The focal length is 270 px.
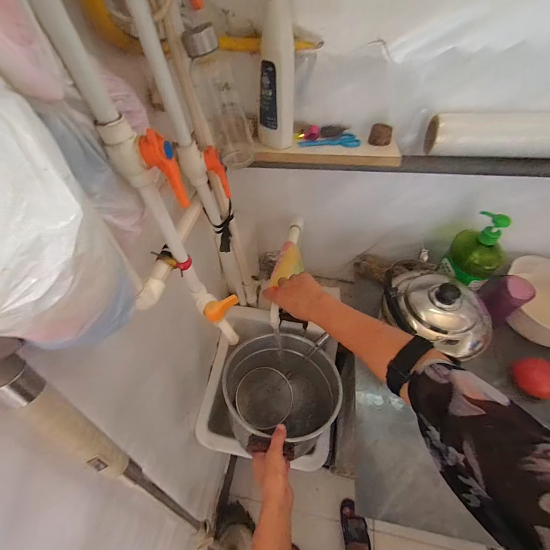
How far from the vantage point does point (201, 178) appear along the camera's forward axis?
1.425 ft

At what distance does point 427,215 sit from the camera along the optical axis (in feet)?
2.38

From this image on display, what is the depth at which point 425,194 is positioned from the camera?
0.69 m

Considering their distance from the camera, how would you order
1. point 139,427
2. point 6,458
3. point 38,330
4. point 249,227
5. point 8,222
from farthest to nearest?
point 249,227 → point 139,427 → point 6,458 → point 38,330 → point 8,222

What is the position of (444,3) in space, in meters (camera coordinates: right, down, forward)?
(0.252, -0.404, 0.397)

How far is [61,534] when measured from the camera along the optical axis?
0.34 metres

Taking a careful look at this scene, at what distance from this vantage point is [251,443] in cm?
48.2

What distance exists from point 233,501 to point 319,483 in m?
0.36

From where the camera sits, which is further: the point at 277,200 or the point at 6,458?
the point at 277,200

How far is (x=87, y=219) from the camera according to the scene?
0.18 m

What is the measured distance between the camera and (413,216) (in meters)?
0.73

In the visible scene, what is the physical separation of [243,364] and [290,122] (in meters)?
0.62

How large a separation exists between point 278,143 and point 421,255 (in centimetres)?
45.0

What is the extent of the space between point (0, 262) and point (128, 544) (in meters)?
0.65

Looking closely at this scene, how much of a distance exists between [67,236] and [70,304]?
76mm

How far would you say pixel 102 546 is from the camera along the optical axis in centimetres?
42.6

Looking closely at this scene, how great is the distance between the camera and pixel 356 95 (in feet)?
1.65

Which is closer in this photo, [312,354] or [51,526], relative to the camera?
[51,526]

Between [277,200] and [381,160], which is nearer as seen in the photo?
[381,160]

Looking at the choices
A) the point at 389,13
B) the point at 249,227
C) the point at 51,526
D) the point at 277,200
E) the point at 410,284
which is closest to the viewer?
the point at 51,526

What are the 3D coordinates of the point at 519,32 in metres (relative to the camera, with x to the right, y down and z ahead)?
(0.363, -0.360, 0.396)

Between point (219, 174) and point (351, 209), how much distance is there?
0.47 metres

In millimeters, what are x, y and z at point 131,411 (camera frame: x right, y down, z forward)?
(-245, 232, 455)
